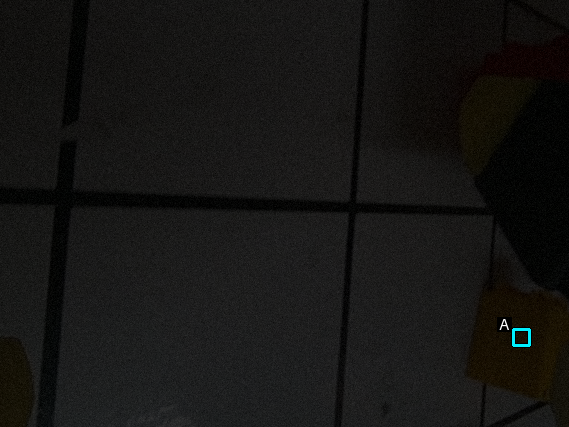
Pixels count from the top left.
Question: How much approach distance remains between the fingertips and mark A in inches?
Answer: roughly 4.5 inches

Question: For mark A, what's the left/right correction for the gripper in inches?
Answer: right 3.8 inches

